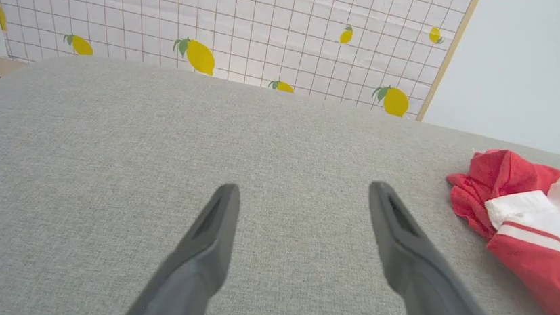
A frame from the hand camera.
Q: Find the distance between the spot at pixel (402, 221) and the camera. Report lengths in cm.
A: Roughly 8.7 cm
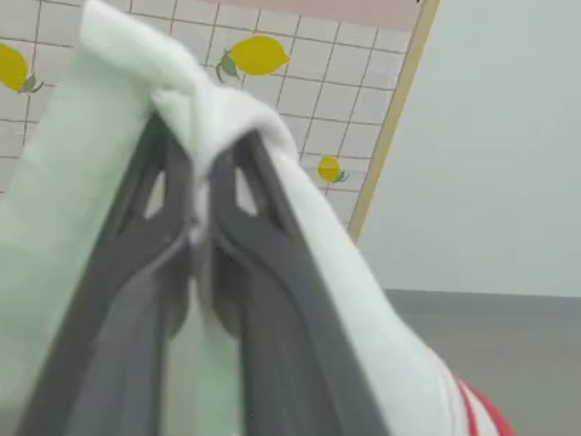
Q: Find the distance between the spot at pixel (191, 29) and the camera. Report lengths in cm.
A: Roughly 73.8 cm
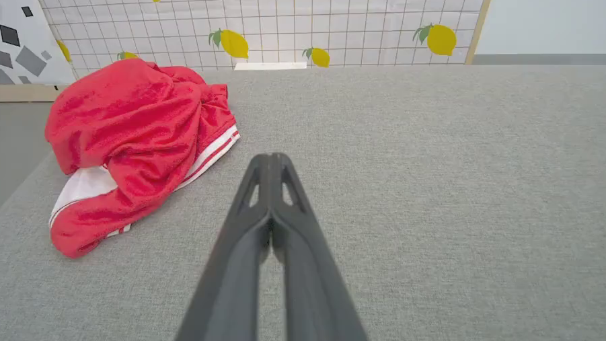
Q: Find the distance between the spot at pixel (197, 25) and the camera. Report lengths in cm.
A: Roughly 87.8 cm
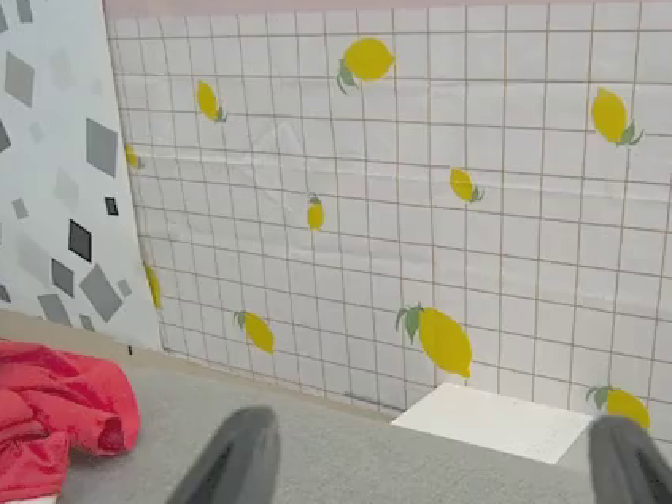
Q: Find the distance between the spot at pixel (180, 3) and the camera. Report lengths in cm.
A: Roughly 114.5 cm
